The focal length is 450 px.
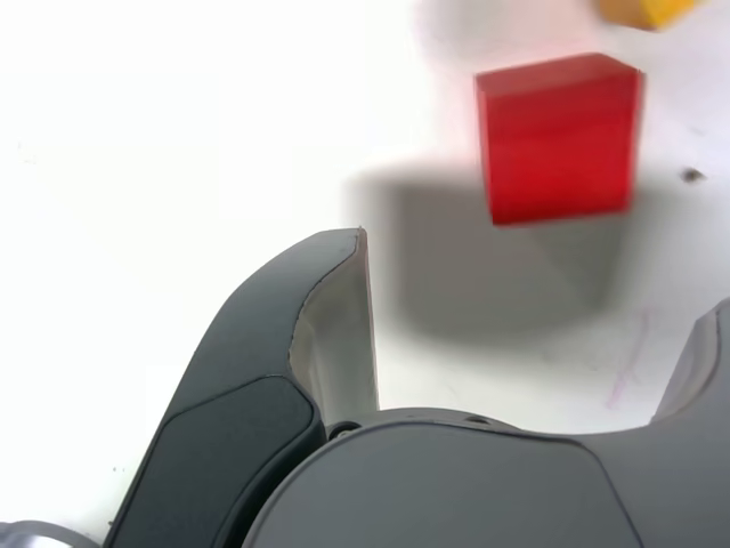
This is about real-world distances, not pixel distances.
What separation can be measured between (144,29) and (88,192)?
0.261 feet

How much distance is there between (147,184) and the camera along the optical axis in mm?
194

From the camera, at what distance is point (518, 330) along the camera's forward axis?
20.8cm

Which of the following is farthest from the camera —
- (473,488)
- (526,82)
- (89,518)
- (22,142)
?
(89,518)

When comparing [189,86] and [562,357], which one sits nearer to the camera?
[189,86]

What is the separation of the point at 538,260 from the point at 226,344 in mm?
146

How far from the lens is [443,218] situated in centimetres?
18.3

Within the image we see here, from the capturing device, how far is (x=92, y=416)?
29.3 cm

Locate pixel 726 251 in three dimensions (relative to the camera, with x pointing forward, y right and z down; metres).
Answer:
(0.173, 0.143, -0.009)

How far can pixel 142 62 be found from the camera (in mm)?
166

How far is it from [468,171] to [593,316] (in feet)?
0.294

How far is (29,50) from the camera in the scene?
0.170 meters

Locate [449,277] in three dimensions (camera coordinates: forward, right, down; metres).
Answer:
(0.198, 0.039, 0.001)

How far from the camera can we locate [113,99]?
0.176 meters

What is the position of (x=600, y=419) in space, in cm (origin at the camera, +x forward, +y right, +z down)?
(23.1, 12.5, 7.6)

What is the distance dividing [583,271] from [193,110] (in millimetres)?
172

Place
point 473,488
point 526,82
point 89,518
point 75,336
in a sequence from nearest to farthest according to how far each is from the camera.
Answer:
point 473,488 < point 526,82 < point 75,336 < point 89,518

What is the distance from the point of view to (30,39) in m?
0.168

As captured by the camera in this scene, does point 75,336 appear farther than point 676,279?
Yes

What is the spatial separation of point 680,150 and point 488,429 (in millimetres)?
150

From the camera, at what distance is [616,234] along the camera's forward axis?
176 mm

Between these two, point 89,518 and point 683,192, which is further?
point 89,518
